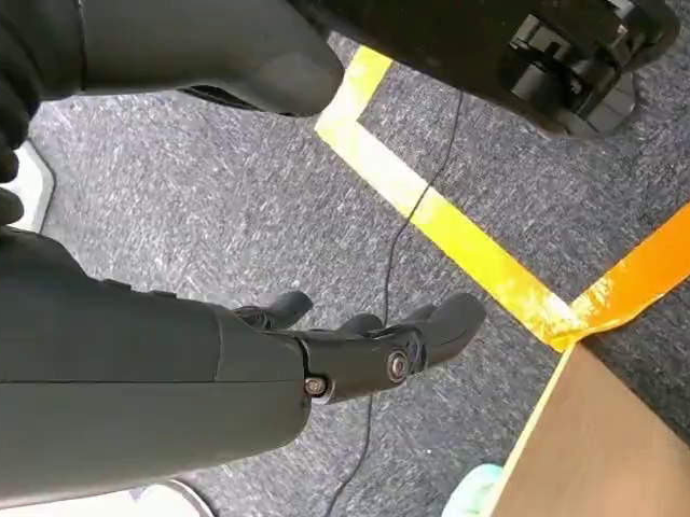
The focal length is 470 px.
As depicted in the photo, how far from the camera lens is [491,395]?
74.5 centimetres

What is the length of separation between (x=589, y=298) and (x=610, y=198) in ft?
0.461

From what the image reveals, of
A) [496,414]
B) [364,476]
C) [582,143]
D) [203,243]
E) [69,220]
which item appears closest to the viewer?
[582,143]

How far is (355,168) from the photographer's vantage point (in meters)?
0.823

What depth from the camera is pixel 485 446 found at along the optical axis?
762 millimetres

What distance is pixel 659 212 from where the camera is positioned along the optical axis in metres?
0.584

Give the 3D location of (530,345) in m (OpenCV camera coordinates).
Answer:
(0.283, 0.132, 0.699)

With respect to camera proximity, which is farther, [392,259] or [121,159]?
[121,159]

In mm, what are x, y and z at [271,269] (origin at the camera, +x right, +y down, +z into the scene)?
(-151, 24, 966)

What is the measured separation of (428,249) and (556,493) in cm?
45.6

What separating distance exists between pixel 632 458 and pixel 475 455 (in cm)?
32.5

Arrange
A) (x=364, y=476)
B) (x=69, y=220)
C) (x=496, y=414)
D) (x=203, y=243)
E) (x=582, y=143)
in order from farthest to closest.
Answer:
(x=69, y=220)
(x=203, y=243)
(x=364, y=476)
(x=496, y=414)
(x=582, y=143)

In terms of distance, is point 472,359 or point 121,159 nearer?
point 472,359

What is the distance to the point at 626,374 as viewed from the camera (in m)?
0.630

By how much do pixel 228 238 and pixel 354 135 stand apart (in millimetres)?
380

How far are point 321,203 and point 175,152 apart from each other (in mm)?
424

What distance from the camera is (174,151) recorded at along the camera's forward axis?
3.524 feet

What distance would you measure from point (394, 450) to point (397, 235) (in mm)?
405

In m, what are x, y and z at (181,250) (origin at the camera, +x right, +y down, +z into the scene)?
(-0.385, -0.019, 1.110)

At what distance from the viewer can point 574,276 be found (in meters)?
0.651

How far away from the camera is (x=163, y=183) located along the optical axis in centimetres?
111.3

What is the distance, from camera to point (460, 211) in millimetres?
729

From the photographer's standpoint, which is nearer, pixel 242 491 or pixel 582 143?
pixel 582 143
